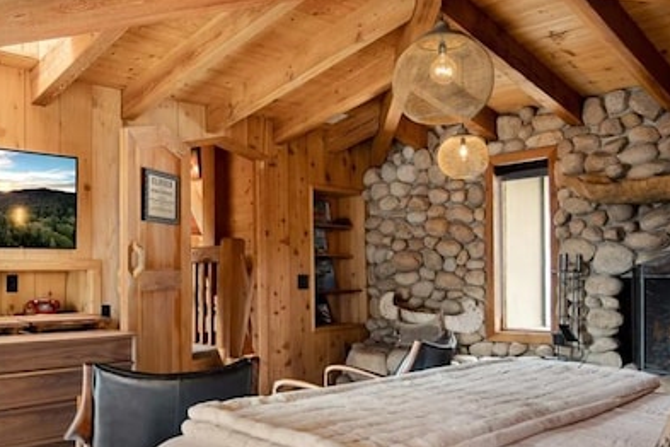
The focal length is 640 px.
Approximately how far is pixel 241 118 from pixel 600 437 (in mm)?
3784

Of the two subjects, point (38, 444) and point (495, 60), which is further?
point (495, 60)

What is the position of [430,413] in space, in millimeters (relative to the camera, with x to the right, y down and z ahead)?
(257, 520, 1763)

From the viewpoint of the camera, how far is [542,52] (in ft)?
14.7

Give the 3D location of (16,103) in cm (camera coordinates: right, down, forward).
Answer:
(-207, -78, 401)

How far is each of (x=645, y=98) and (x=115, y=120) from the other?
3.74m

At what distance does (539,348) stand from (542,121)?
5.82ft

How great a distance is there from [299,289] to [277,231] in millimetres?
577

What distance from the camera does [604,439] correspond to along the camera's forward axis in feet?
5.71

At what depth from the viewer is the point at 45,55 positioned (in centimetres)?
394

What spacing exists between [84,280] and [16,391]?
3.60 feet

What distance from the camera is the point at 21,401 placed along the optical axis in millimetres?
3370

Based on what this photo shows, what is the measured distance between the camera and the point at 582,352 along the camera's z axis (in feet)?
15.7

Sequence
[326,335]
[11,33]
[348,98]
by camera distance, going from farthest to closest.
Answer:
[326,335], [348,98], [11,33]

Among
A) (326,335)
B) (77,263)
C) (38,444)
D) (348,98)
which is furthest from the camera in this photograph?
(326,335)

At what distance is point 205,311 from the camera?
5.93 metres

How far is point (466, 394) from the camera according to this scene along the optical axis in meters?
2.04

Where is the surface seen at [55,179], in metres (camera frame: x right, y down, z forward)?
(-1.87, -0.29, 4.13)

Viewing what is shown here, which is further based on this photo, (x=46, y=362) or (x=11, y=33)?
(x=46, y=362)

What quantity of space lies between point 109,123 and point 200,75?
74cm

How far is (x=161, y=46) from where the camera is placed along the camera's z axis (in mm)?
4068

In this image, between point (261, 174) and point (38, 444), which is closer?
point (38, 444)

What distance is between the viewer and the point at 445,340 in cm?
549
